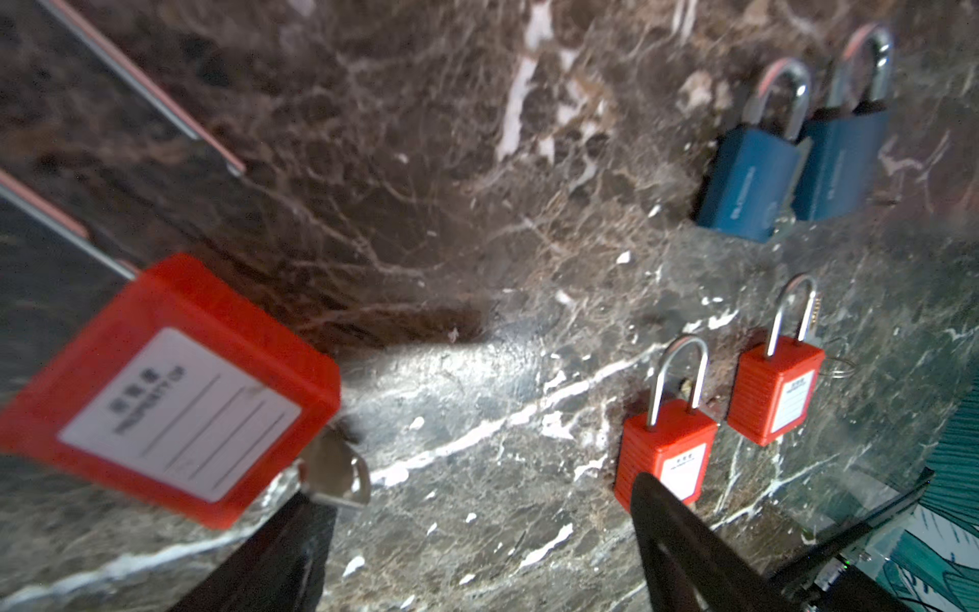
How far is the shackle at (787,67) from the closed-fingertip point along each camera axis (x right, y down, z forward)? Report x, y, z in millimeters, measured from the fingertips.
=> 113, -128, 30
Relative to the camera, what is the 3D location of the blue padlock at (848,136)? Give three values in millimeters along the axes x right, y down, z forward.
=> 151, -60, 140
